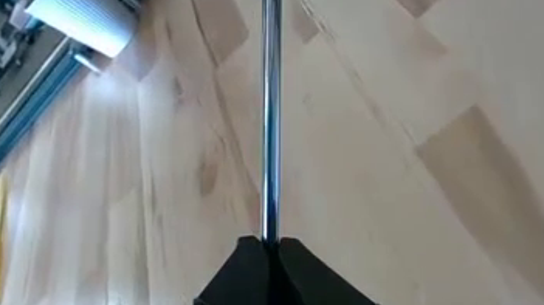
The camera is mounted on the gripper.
Q: Is pixel (399,167) at less than 40 centimetres from the camera? Reply YES or NO.
A: YES
Q: how far past pixel (287,271) is the white paper cup at (81,10), depth-wise
(Unit: cm) Digits only.
A: 48.0
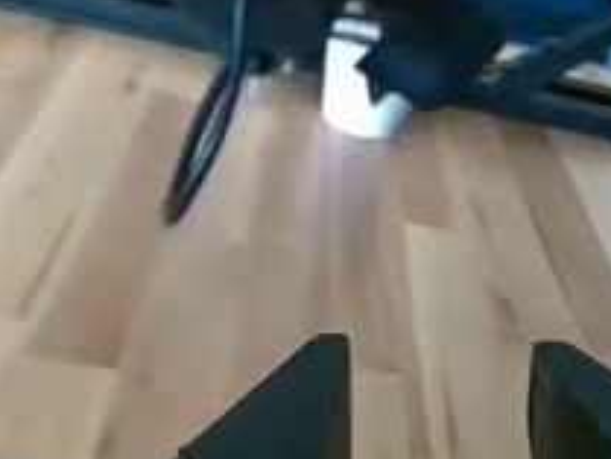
Q: Is pixel (24,127) at less than 36 centimetres from the camera? Reply YES or NO.
A: NO
Q: how far past pixel (580,445) is pixel (276,337), depth-wise
(Unit: cm) Digits only.
A: 36.4
